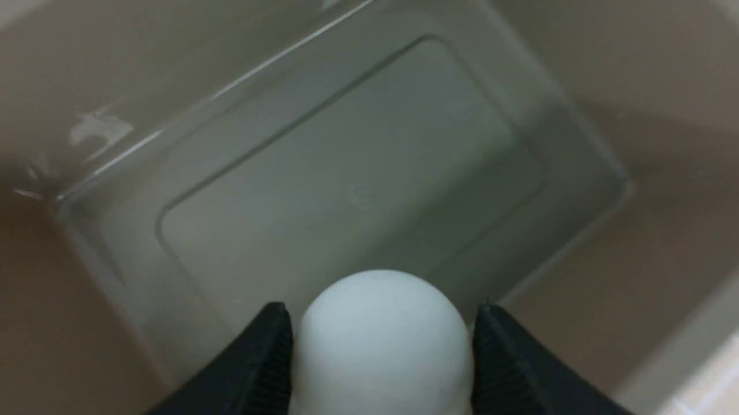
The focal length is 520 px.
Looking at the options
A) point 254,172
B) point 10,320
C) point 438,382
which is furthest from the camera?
point 254,172

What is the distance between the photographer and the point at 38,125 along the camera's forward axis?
0.652 feet

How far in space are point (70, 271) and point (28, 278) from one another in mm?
27

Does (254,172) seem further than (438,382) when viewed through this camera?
Yes

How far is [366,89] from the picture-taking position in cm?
26.6

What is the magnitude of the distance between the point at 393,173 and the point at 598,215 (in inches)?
4.30

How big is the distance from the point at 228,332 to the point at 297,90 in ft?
0.398

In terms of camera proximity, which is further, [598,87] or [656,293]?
[598,87]

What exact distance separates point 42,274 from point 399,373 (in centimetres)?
16.7

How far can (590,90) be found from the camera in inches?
10.64

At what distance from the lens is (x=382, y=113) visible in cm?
26.4

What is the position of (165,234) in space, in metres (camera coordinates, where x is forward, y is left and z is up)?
(0.238, 0.094, -0.010)

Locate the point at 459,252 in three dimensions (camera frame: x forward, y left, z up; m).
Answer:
(0.256, -0.043, -0.019)

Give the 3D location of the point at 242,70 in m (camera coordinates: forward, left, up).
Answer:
(0.258, 0.064, 0.071)

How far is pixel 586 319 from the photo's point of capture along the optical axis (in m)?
0.209

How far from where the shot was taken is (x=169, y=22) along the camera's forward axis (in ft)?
0.659

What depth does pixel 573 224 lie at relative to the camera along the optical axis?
0.877 ft

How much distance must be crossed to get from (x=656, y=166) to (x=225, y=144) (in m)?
0.212

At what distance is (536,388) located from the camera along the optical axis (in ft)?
0.268

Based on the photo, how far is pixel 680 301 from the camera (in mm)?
183

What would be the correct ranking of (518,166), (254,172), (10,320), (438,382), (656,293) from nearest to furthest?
(438,382)
(10,320)
(656,293)
(254,172)
(518,166)

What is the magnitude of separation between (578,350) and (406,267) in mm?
86

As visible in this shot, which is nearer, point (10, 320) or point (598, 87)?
point (10, 320)
